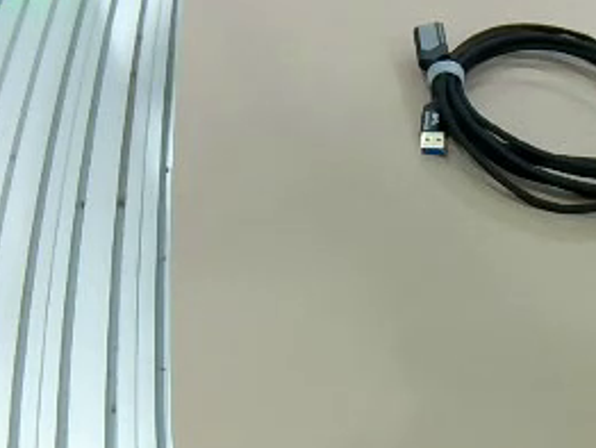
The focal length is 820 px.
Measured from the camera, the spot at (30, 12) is 76 centimeters away.
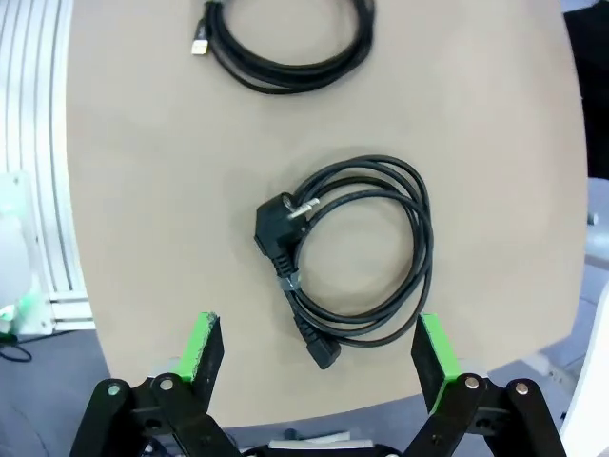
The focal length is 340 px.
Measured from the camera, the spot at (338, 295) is 31 centimeters away.
